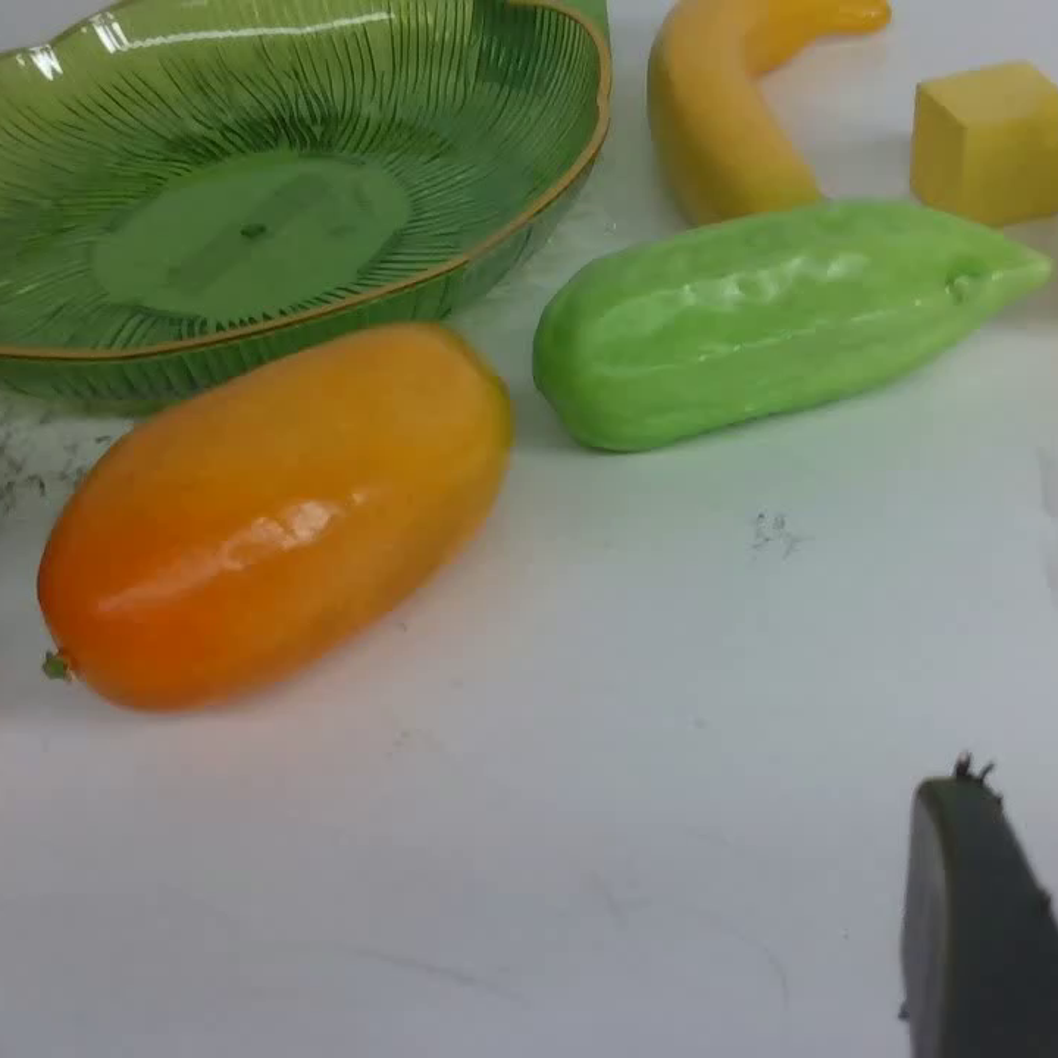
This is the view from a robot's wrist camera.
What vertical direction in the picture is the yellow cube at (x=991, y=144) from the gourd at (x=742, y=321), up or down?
Up

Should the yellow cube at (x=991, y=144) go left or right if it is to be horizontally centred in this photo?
Left

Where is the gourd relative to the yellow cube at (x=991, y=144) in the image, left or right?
Left

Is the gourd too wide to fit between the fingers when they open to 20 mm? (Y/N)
Y

